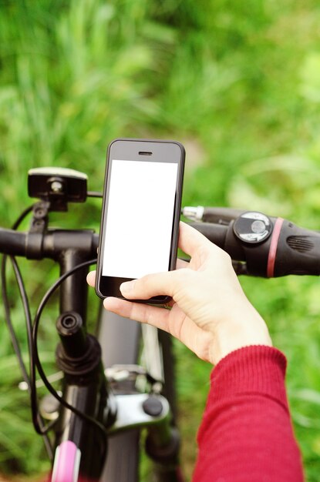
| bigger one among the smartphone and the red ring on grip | smartphone |
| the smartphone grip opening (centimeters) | 5.8 |
